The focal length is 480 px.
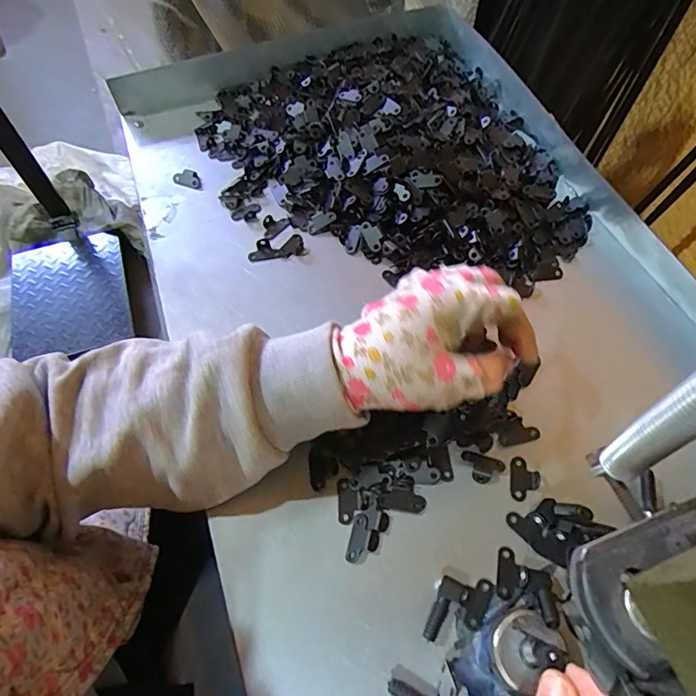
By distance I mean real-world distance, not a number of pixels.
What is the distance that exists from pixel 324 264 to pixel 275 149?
5.66 inches

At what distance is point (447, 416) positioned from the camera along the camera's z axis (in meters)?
0.332

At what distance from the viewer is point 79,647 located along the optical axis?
0.253 metres

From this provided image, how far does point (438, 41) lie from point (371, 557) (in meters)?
0.554

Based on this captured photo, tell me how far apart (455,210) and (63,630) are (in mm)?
398

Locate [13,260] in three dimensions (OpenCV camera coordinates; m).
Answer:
(-0.973, -0.255, 1.392)

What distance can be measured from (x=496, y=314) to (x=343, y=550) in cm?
17.4

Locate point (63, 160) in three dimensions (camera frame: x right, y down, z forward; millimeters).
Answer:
(-976, -645, 1645)

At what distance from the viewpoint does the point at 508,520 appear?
0.308 m

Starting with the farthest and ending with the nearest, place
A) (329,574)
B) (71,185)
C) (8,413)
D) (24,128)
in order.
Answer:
(24,128)
(71,185)
(329,574)
(8,413)

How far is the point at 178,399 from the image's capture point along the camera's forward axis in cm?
27.8

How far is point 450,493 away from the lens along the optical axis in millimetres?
320

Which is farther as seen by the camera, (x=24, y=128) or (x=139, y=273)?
(x=24, y=128)

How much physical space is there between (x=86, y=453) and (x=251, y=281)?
0.646ft

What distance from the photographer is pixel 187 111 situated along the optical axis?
53.1cm

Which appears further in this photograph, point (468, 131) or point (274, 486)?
point (468, 131)

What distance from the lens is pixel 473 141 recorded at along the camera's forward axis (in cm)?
45.2

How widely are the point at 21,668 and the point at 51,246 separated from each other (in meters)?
1.402

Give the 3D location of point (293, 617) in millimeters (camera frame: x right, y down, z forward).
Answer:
(-33, 162, 288)

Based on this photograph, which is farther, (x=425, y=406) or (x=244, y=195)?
(x=244, y=195)

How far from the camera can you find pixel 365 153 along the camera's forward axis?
0.449 meters

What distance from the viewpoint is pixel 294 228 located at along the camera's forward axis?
0.439m

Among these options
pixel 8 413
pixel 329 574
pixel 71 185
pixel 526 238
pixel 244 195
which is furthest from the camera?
pixel 71 185
